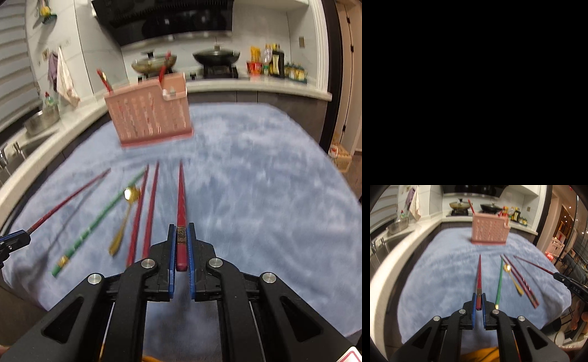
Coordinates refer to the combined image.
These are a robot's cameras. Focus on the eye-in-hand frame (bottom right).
[request] Could you estimate how far the point at (441,216) is from the camera (centimetres)?
[reply] 74.6
[request] Which is farther away in this picture, the green chopstick at (499,280) or the pink perforated utensil basket at (489,228)?
[reply] pink perforated utensil basket
[request] Depth order question: does the gold spoon at (513,279) come after the point at (512,229) going away from the camera? (yes/no)
[reply] No.
